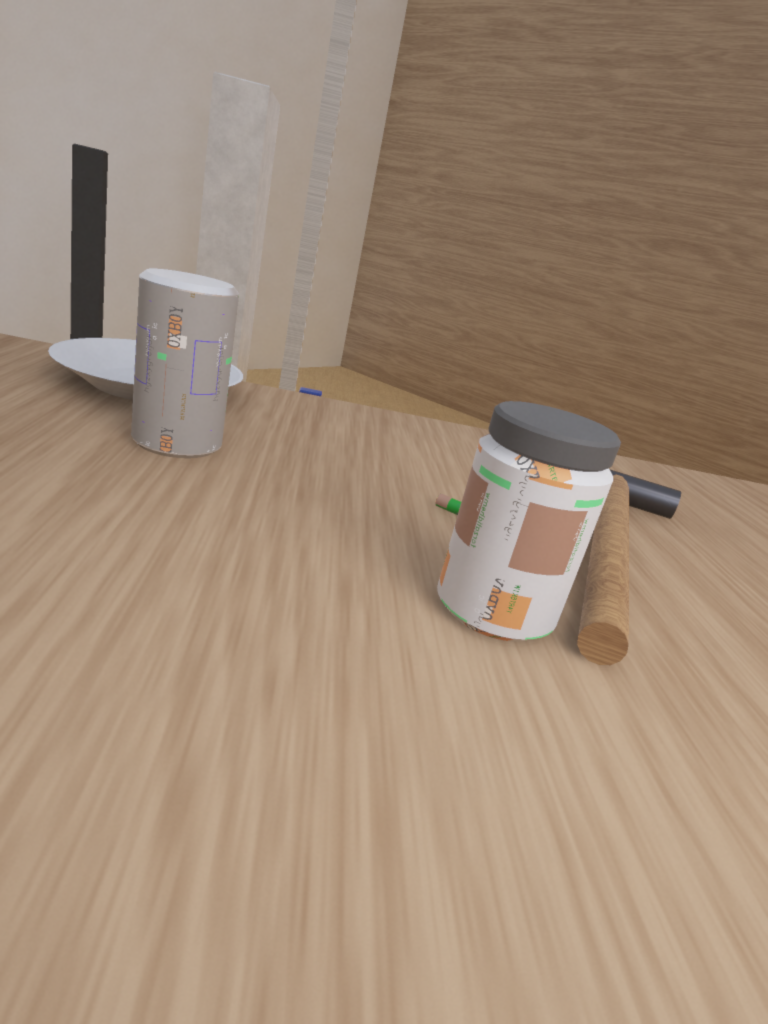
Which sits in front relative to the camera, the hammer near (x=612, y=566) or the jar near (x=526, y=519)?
the jar

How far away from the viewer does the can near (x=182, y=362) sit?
42.1 centimetres

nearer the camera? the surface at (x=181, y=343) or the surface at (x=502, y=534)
the surface at (x=502, y=534)

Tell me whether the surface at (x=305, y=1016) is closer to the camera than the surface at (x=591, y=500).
yes

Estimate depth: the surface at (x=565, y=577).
31.1 centimetres

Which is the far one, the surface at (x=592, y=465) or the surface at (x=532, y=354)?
the surface at (x=532, y=354)

